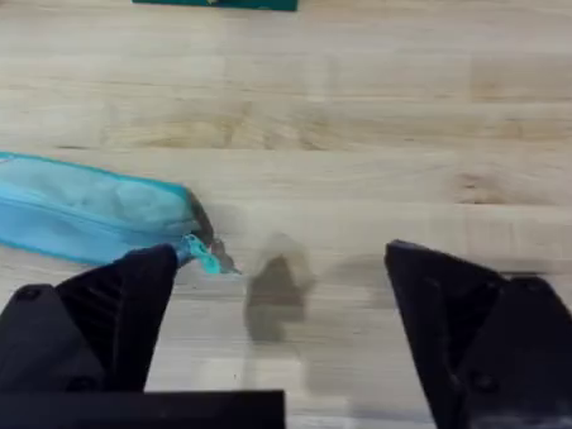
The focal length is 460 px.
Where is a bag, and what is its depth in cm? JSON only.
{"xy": [76, 213], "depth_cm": 32.2}
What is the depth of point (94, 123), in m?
0.433
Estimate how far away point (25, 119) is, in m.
0.440
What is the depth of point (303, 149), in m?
0.413
